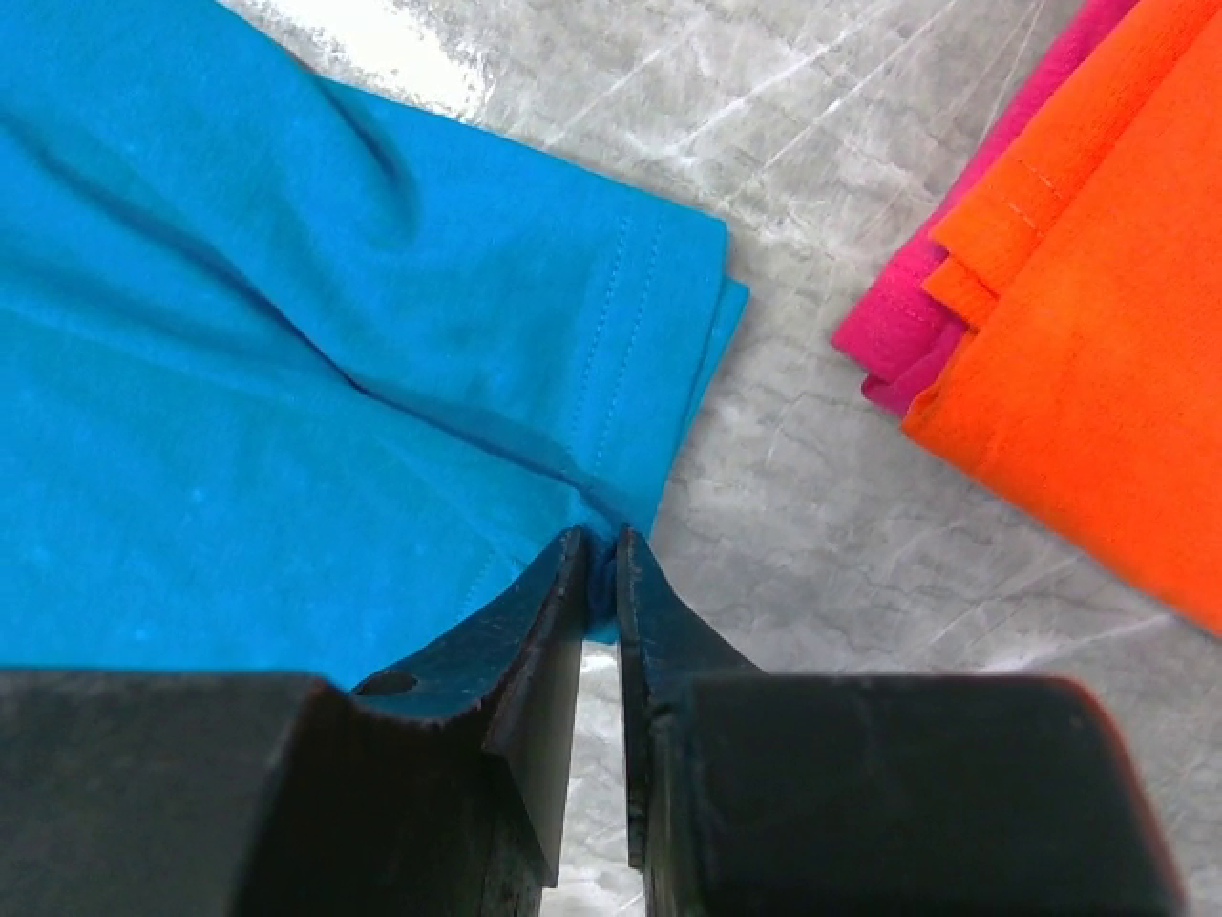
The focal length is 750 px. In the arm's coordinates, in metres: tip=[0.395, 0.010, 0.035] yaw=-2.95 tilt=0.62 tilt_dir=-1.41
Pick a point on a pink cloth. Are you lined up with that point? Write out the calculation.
Pink cloth: at (898, 333)
Where the gripper would land if lowered vertically: (600, 518)
Gap right in the image ≈ 0.060 m
Gap up in the image ≈ 0.041 m
Image right, in the arm's axes = (cos(yaw), sin(yaw)) = (cos(-2.95), sin(-2.95)) = (-0.982, -0.190)
Image up, in the arm's axes = (-sin(yaw), cos(yaw)) = (0.190, -0.982)
Move = gap right * image right + gap up * image up = 0.060 * (-0.982, -0.190) + 0.041 * (0.190, -0.982) = (-0.051, -0.052) m
Target = tip + move = (0.395, 0.010) + (-0.051, -0.052) = (0.344, -0.042) m
Distance to move = sqrt((-0.051)^2 + (-0.052)^2) = 0.073 m
Lined up (within 0.02 m)? 0.073 >= 0.02, so no
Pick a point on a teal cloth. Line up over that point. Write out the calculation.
Teal cloth: at (340, 344)
Where the gripper would land if lowered vertically: (600, 518)
Gap right in the image ≈ -0.053 m
Gap up in the image ≈ 0.039 m
Image right, in the arm's axes = (cos(yaw), sin(yaw)) = (cos(-2.95), sin(-2.95)) = (-0.982, -0.190)
Image up, in the arm's axes = (-sin(yaw), cos(yaw)) = (0.190, -0.982)
Move = gap right * image right + gap up * image up = -0.053 * (-0.982, -0.190) + 0.039 * (0.190, -0.982) = (0.059, -0.028) m
Target = tip + move = (0.395, 0.010) + (0.059, -0.028) = (0.454, -0.018) m
Distance to move = sqrt(0.059^2 + (-0.028)^2) = 0.065 m
Lined up to begin with (within 0.02 m)? 0.065 >= 0.02, so no
